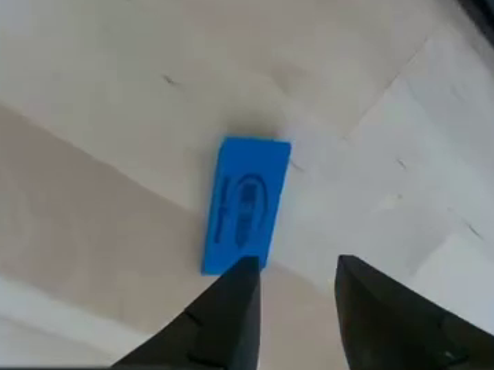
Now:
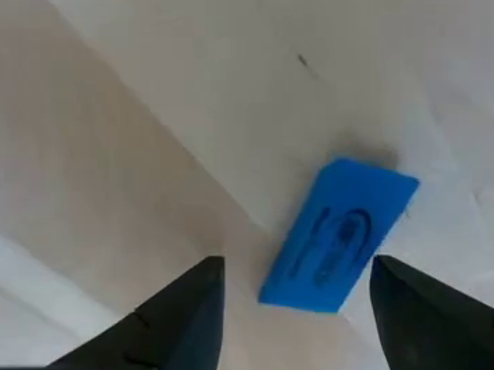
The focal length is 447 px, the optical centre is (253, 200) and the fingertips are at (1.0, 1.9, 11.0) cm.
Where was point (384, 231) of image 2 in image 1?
[278, 188]
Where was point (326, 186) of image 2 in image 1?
[223, 163]
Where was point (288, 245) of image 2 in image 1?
[211, 219]
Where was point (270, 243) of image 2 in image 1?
[199, 221]
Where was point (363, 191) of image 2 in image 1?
[251, 160]
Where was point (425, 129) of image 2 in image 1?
[280, 99]
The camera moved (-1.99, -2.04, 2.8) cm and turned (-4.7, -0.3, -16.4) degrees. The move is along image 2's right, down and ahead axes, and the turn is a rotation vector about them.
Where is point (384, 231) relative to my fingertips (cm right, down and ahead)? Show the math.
Same point in image 1: (278, 188)
Lens distortion: small
Without the rotation = (278, 188) rotated by (4.7, 0.3, 16.4) degrees = (288, 160)
Shift in x = 288 - 384 = -96 px
Pixels from centre = 288 - 253 = 35 px
Depth = (focal length · move right - pixels from centre · move ahead) / shift = (447 · (-1.99) - 35 · 2.8) / (-96) = (-889.53 - 98) / (-96) = -987.53 / (-96) = 10.3 cm
Right of the camera = (x - centre x) · depth / focal length = (384 - 253) · 10.3 / 447 = 3.0 cm
Down from the camera = (y - centre y) · depth / focal length = (231 - 200) · 10.3 / 447 = 0.7 cm
Offset = (right, down, depth) - fingertips = (3.0, 0.7, 10.3) - (1.0, 1.9, 11.0) = (2.0, -1.2, -0.7) cm
Is that point where the fingertips would close? maybe
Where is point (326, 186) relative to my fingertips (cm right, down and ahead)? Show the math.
Same point in image 1: (223, 163)
Lens distortion: small
Without the rotation = (223, 163) rotated by (4.7, 0.3, 16.4) degrees = (242, 120)
Shift in x = 242 - 326 = -84 px
Pixels from centre = 242 - 253 = -11 px
Depth = (focal length · move right - pixels from centre · move ahead) / shift = (447 · (-1.99) - (-11) · 2.8) / (-84) = (-889.53 - (-30.8)) / (-84) = -858.73 / (-84) = 10.2 cm
Right of the camera = (x - centre x) · depth / focal length = (326 - 253) · 10.2 / 447 = 1.7 cm
Down from the camera = (y - centre y) · depth / focal length = (186 - 200) · 10.2 / 447 = -0.3 cm
Offset = (right, down, depth) - fingertips = (1.7, -0.3, 10.2) - (1.0, 1.9, 11.0) = (0.7, -2.2, -0.8) cm
Is that point where the fingertips would close? no
